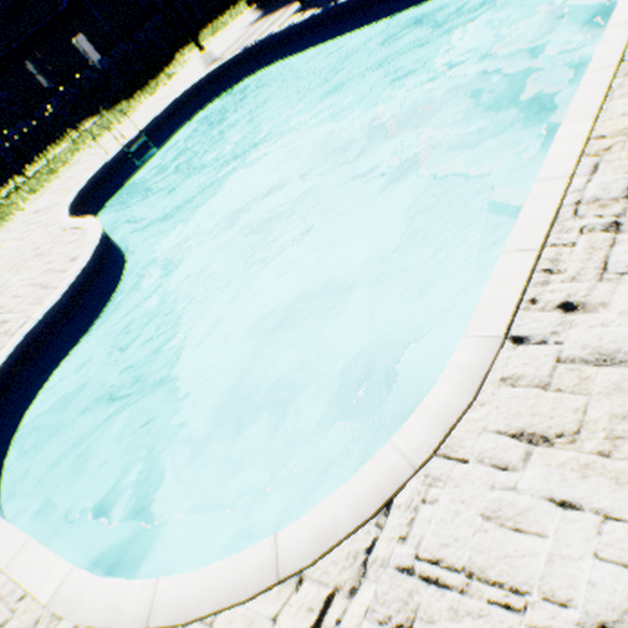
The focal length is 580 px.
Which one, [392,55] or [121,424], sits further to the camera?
[392,55]

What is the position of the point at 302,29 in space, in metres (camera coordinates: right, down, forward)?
(-0.23, -7.18, 14.81)

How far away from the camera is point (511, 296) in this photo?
12.6 feet

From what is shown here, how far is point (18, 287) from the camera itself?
11027 millimetres

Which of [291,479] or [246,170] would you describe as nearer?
[291,479]

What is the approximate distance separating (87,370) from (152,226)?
7116mm

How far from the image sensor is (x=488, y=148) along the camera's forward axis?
33.0 feet

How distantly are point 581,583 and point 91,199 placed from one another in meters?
14.3

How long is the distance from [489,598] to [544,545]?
13.9 inches

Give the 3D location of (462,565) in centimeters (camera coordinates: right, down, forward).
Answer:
(75, 125, 280)

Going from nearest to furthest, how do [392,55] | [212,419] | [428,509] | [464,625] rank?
[464,625], [428,509], [212,419], [392,55]

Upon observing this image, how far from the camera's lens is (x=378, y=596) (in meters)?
2.94

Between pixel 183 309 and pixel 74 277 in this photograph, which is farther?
pixel 183 309

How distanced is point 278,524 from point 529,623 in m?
4.96

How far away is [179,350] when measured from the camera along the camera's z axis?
11.1 m

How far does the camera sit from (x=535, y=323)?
3619 mm

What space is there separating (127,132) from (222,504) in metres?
12.2

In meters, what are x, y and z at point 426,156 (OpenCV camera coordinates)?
(2.24, -3.08, 11.17)

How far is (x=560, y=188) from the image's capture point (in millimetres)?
4372

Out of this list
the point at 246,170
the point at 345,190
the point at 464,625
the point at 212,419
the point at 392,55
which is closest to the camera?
the point at 464,625

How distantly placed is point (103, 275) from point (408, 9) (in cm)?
882

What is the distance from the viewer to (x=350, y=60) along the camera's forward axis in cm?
1473

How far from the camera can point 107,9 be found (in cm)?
2600
